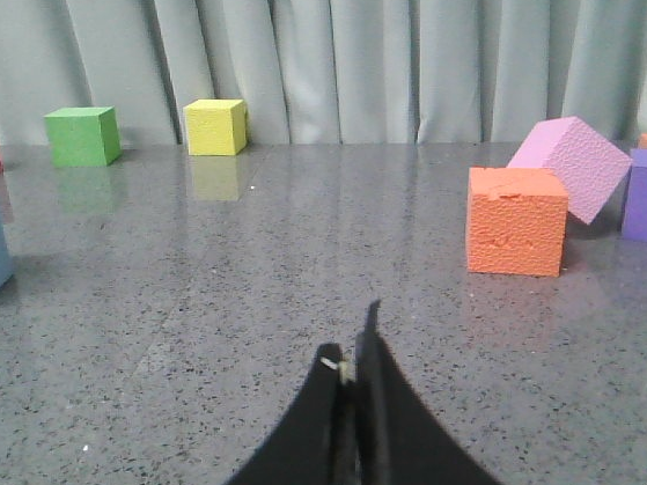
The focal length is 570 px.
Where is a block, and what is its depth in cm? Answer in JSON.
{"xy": [566, 146], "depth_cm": 42.3}
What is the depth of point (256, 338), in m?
0.322
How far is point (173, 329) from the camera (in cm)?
33.4
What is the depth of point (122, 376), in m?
0.292
